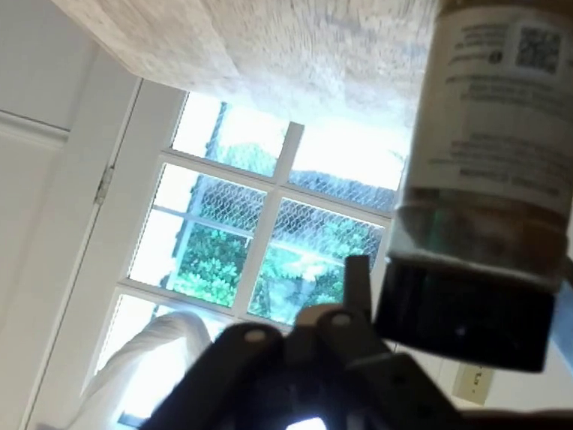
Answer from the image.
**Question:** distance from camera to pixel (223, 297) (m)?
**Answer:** 2.003 m

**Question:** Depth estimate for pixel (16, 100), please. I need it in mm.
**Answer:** 1840 mm

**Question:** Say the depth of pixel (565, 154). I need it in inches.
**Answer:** 4.9 in

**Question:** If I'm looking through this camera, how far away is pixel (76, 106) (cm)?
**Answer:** 185.1 cm

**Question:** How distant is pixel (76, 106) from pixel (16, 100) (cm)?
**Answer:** 17.1 cm

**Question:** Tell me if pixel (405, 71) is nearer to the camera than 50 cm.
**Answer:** yes

